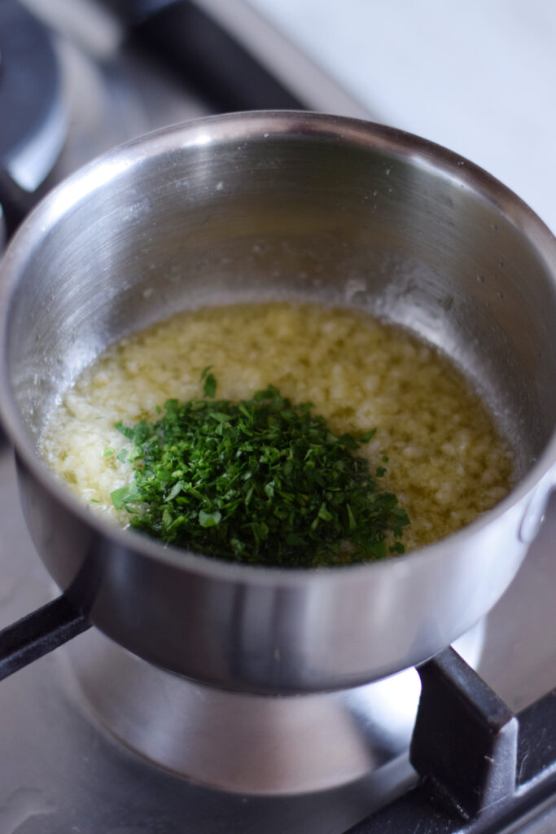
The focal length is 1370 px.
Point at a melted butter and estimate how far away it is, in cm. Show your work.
Pixel: (303, 370)
Endpoints: (79, 377), (496, 430)
Span in pixels = √((496 - 79)² + (430 - 377)²) = 420 px
Physical span ≈ 12.0 cm
Distance from the camera = focal length × physical span / span in pixels = 1370 × 12.0 / 420 = 39.1 cm
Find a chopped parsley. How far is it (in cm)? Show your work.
Pixel: (256, 484)
Endpoints: (119, 454), (407, 519)
Span in pixels = √((407 - 119)² + (519 - 454)²) = 295 px
Physical span ≈ 7.3 cm
Distance from the camera = focal length × physical span / span in pixels = 1370 × 7.3 / 295 = 33.9 cm
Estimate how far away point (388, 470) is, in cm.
36.8
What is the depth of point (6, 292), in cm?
30.1
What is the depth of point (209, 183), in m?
0.373
